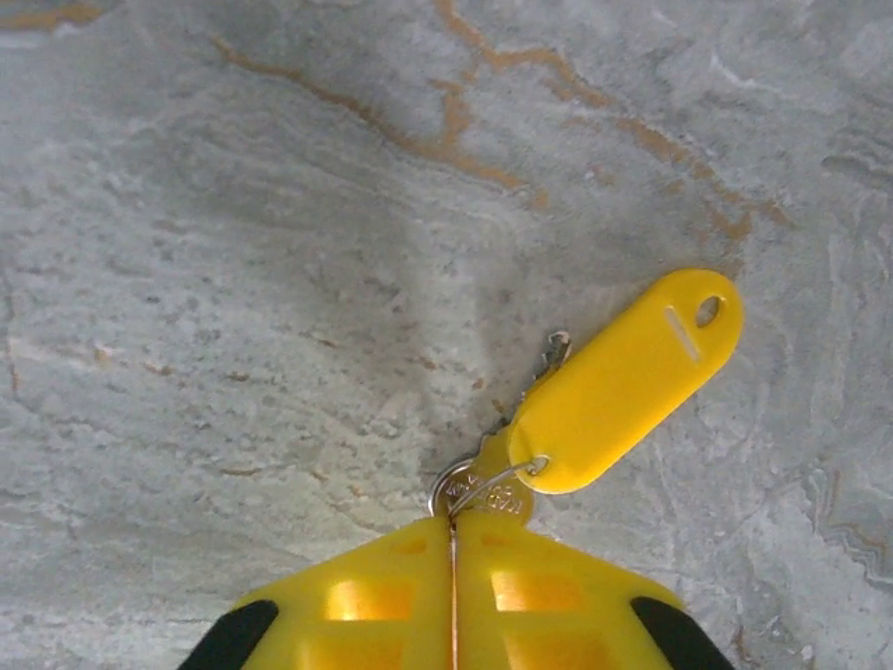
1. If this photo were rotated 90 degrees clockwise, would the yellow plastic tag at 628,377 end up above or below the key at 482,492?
below
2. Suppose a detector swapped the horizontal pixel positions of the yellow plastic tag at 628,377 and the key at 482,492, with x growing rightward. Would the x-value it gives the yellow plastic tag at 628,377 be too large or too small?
too small
